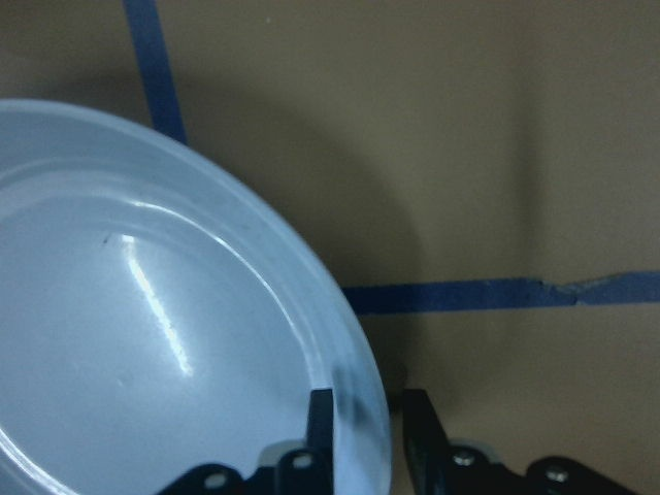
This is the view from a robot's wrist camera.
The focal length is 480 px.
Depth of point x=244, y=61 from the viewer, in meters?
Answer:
0.135 meters
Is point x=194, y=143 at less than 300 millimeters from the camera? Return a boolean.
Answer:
true
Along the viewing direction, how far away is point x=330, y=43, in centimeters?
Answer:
13.0 centimeters
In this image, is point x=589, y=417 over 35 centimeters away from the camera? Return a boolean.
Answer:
false
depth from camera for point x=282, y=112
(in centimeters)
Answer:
13.7 centimeters
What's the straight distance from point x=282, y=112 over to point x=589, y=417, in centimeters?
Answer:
13.3 centimeters
